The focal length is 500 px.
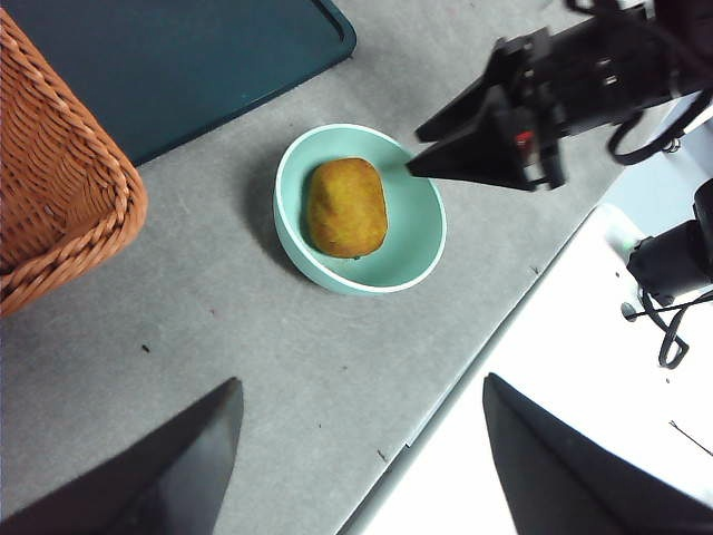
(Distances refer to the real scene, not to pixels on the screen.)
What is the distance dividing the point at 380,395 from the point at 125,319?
0.543 feet

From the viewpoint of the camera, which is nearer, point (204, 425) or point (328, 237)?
point (204, 425)

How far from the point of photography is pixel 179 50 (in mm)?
367

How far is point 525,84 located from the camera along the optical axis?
29.5 centimetres

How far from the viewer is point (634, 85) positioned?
266mm

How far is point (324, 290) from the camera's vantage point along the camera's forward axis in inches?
13.88

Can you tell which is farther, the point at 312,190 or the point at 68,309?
the point at 312,190

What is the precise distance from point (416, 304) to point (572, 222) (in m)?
0.209

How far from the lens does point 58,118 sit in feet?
0.850

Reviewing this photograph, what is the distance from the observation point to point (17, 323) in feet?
0.877

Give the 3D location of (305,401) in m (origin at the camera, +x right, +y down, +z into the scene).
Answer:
(-0.037, 0.084, 0.318)

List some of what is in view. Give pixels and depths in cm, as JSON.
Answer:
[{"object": "bowl", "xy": [417, 250], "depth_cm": 35.5}, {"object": "yellow-brown fruit", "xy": [347, 207], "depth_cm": 32.8}]

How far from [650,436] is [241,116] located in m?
0.422

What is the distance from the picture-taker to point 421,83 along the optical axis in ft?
1.548

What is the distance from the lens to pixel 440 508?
330 millimetres

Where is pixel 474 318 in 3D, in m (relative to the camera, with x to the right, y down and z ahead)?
(0.086, 0.040, 0.399)

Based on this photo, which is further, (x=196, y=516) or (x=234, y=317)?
(x=234, y=317)

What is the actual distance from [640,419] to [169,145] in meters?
0.430
